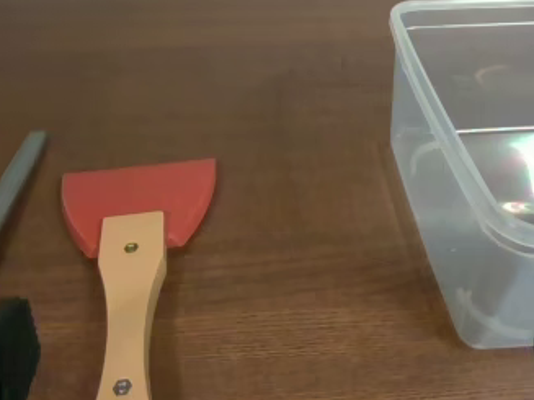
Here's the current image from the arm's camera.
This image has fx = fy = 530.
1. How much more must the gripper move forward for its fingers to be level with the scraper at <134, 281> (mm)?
approximately 134 mm
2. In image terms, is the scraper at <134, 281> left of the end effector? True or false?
true
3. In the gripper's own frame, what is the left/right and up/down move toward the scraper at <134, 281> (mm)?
left by 78 mm, down by 109 mm
